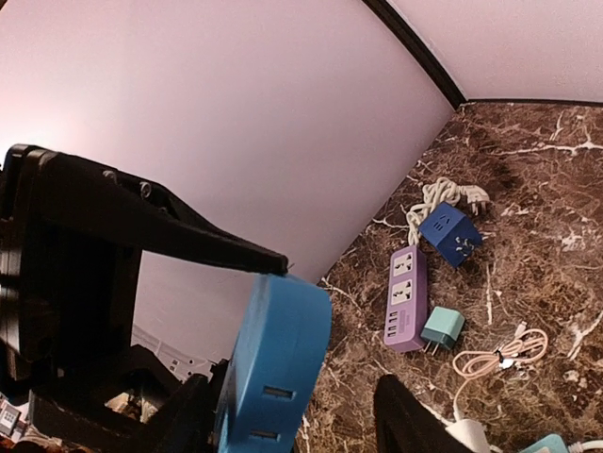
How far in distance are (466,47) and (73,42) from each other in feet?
2.538

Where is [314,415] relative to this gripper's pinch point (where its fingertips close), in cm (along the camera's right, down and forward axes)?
(3.3, 23.9, 34.9)

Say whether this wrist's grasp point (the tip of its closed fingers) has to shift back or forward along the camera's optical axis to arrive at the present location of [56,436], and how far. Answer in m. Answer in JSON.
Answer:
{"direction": "back", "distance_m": 0.021}

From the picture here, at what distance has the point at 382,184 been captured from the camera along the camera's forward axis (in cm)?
69.8

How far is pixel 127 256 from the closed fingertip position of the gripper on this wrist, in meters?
0.092

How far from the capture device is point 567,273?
27.0 cm

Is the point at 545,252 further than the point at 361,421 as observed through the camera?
No

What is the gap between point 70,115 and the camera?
499 mm

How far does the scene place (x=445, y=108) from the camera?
2.261 feet

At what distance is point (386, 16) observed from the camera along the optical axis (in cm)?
57.5

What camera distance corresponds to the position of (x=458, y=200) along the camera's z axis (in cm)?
46.7

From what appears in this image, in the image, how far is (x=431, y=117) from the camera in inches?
27.03

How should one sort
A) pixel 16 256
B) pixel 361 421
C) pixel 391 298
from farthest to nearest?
pixel 391 298 → pixel 361 421 → pixel 16 256

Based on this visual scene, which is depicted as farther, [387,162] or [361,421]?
[387,162]

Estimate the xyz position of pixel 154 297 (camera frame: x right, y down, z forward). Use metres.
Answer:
(-0.299, 0.151, 0.644)

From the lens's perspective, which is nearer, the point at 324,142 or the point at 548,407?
the point at 548,407

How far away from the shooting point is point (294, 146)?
2.071 ft

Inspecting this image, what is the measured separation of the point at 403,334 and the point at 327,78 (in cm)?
49.8

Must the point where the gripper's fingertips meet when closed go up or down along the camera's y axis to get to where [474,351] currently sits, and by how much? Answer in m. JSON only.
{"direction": "down", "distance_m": 0.092}

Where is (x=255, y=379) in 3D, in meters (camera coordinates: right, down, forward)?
(-0.009, 0.036, 0.071)

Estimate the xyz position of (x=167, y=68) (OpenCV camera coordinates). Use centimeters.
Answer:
(-23.5, -29.7, 52.5)

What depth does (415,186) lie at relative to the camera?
605mm

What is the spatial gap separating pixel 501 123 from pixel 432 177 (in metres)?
0.176

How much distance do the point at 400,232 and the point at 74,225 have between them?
21.66 inches

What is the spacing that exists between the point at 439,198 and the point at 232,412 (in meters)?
0.474

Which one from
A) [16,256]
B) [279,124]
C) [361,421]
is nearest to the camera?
[16,256]

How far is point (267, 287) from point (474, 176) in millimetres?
520
